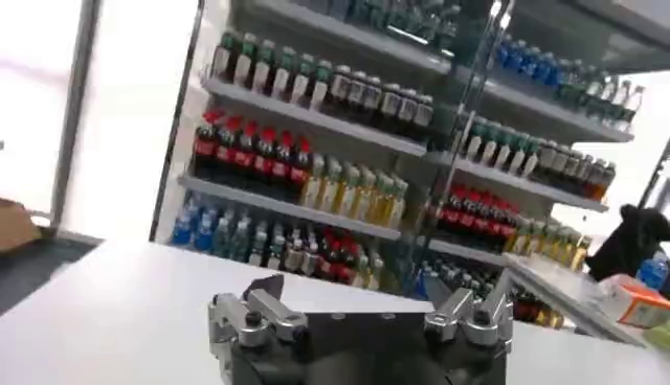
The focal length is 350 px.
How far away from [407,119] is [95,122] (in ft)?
4.973

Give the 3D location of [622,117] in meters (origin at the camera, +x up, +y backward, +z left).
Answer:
(0.371, -1.599, -1.337)

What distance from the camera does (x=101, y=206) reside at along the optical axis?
5.889 feet

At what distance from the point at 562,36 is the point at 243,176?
4.992ft

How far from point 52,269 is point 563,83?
247.4cm

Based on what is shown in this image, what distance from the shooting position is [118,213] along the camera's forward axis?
181.8 cm

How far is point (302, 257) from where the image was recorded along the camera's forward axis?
4.528 feet

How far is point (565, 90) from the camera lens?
1523mm

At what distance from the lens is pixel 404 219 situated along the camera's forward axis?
4.733ft

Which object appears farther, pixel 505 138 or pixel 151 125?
pixel 151 125

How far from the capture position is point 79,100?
165.7 cm

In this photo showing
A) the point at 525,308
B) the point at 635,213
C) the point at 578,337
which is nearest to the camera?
the point at 578,337

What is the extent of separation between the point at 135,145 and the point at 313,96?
1.048 meters

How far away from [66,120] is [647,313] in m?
2.376

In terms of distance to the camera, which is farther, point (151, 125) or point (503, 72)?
point (151, 125)

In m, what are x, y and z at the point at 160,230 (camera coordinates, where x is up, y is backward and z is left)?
(-0.120, -1.224, 0.624)

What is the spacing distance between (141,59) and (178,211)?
0.863m

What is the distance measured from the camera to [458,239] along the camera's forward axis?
5.065ft

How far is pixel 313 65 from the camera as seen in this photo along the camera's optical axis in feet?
4.254

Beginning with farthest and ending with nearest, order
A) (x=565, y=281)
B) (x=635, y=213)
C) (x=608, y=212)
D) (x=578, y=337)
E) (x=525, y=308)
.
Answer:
1. (x=608, y=212)
2. (x=525, y=308)
3. (x=635, y=213)
4. (x=565, y=281)
5. (x=578, y=337)

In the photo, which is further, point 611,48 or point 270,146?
point 611,48

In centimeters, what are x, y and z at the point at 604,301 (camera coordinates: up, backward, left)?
(-30.7, -100.1, -78.5)

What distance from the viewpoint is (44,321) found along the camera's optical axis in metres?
0.344
